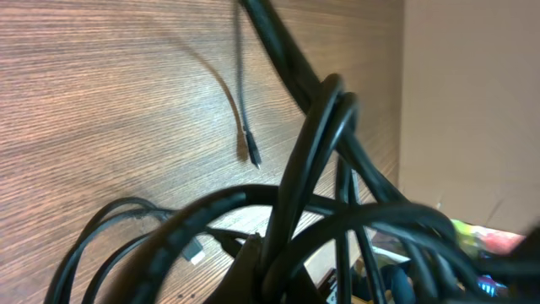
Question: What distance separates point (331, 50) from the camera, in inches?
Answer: roughly 17.4 in

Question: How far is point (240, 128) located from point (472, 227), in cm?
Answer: roughly 72.4 cm

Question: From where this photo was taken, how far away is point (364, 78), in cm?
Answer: roughly 54.7 cm

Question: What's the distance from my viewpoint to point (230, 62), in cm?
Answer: roughly 29.9 cm

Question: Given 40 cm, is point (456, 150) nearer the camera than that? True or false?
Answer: false

